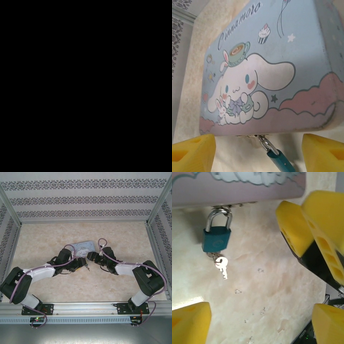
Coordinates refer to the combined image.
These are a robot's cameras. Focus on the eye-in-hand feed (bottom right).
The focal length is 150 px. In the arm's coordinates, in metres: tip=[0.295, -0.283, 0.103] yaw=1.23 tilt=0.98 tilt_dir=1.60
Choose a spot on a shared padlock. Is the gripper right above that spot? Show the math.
Shared padlock: pixel (217, 240)
Spot straight below the gripper: (191, 283)
Offset right in the image ≈ 0.014 m
Offset up in the image ≈ 0.043 m
Image right, in the arm's axes = (cos(yaw), sin(yaw)) = (cos(1.23), sin(1.23)) = (0.334, 0.942)
Image up, in the arm's axes = (-sin(yaw), cos(yaw)) = (-0.942, 0.334)
Move = offset right · image right + offset up · image up = 0.014 · (0.334, 0.942) + 0.043 · (-0.942, 0.334) = (-0.036, 0.028) m
Target = tip + move = (0.295, -0.283) + (-0.036, 0.028) = (0.259, -0.255) m
Distance to move = √((-0.036)² + 0.028²) = 0.046 m
Lined up (within 0.02 m)? 0.046 ≥ 0.02, so no
